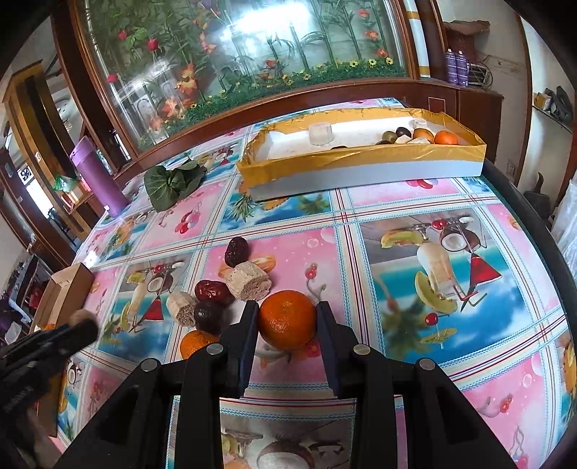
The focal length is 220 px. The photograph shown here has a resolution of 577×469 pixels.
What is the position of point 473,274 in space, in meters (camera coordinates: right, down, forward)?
(0.141, 0.019, 0.120)

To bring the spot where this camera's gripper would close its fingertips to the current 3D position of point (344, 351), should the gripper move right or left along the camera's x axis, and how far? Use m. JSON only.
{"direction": "right", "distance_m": 0.023}

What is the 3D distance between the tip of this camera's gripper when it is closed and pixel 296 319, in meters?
0.022

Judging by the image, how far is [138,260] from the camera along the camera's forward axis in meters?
0.253

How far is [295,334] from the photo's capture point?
0.107 meters

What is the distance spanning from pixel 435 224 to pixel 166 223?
1.095 feet

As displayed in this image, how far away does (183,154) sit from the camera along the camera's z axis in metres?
0.483

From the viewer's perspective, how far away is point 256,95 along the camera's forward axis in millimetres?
991

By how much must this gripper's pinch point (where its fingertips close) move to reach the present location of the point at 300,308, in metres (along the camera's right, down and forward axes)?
(0.007, -0.006, -0.018)

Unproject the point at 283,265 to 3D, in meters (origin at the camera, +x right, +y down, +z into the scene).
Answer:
(-0.001, 0.013, 0.180)

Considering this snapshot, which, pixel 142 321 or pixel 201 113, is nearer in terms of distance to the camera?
pixel 142 321

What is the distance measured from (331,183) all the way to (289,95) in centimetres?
100.5

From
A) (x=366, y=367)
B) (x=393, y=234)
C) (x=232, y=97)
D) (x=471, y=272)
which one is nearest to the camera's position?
(x=366, y=367)

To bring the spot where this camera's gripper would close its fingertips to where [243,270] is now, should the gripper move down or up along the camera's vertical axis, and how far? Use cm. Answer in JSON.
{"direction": "up", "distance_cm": 2.2}

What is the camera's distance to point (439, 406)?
0.151 feet

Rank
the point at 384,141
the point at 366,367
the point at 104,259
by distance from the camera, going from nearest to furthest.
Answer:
the point at 366,367, the point at 384,141, the point at 104,259

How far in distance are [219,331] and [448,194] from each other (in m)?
0.246

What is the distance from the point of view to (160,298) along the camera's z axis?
7.67 inches

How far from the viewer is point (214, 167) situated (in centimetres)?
38.5

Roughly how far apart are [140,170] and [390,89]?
163.6 cm

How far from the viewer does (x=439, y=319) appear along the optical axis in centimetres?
11.2

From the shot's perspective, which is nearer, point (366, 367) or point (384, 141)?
point (366, 367)

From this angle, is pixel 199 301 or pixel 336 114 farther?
pixel 336 114

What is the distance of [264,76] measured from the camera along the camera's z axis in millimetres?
927

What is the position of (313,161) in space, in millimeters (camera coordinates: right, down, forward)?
(27, -83, 198)

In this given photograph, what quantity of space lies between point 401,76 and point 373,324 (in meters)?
1.340

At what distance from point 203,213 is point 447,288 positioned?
0.913 ft
